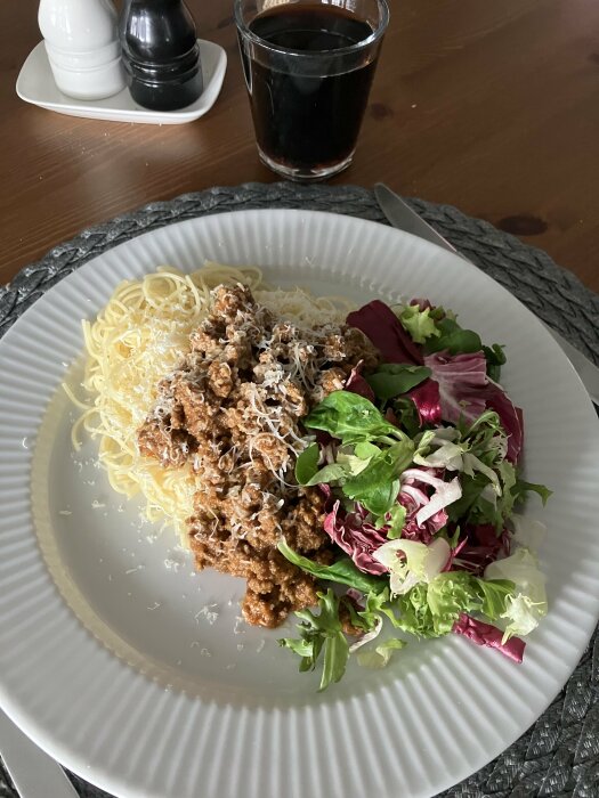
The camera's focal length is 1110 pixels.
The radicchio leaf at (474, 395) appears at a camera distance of 47.3cm.
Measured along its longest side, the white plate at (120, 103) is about 11.6cm.
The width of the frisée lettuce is 10.1cm.
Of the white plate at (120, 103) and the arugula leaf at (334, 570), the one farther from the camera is the white plate.
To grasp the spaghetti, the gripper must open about 10.6cm.
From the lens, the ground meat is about 45.2cm away.
